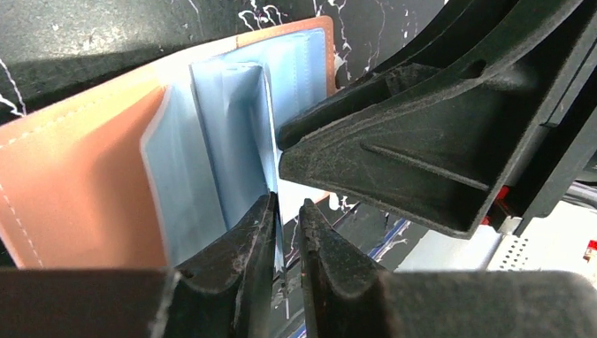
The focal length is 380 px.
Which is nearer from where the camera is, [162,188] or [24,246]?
[24,246]

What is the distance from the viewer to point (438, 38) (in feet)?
0.514

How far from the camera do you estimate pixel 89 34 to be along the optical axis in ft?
0.363

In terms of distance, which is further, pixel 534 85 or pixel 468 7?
pixel 468 7

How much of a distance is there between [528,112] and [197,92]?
0.113m

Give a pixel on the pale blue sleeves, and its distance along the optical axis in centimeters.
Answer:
[225,136], 14.4 centimeters

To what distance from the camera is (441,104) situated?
137 millimetres

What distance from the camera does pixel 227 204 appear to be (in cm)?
15.9

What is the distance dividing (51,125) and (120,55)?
0.030 metres

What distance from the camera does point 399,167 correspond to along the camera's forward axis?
150mm

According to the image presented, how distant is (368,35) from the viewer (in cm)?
21.6

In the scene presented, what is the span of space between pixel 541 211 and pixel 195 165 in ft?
0.429

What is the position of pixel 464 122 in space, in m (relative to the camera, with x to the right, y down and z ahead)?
(0.061, -0.017, 0.140)

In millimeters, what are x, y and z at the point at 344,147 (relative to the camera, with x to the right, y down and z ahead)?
(18, -8, 147)

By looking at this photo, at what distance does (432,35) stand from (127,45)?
0.119 m

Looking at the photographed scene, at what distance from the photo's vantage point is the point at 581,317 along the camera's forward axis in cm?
3.2

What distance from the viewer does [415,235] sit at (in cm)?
39.0
